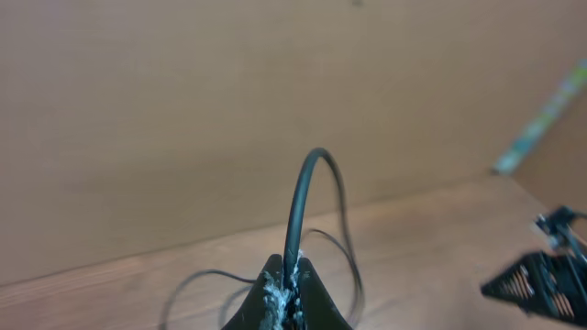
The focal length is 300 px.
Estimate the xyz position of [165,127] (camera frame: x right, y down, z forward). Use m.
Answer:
(-0.211, -0.062, 0.485)

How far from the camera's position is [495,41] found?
0.594m

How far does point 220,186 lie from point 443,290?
0.553 m

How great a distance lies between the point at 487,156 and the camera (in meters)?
0.896

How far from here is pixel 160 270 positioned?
64.9 centimetres

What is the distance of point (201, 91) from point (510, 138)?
889 millimetres

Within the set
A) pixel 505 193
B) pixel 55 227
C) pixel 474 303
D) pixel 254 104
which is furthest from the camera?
pixel 505 193

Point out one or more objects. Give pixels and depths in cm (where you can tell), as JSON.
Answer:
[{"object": "thin black cable", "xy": [293, 213]}, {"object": "back wall", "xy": [183, 109], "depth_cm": 47.3}]

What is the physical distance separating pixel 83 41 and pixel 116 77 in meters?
0.055

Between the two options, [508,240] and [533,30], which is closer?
[533,30]

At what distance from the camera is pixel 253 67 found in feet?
1.523

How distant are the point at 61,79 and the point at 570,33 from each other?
3.178 feet

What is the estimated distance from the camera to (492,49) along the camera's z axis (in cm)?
60.4

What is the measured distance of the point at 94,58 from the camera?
15.24 inches

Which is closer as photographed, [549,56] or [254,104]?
[254,104]

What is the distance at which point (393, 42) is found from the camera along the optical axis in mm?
516

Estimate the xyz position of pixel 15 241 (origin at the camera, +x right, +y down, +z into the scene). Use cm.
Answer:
(-50.5, 13.7, 53.4)

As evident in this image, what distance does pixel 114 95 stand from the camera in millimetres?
426
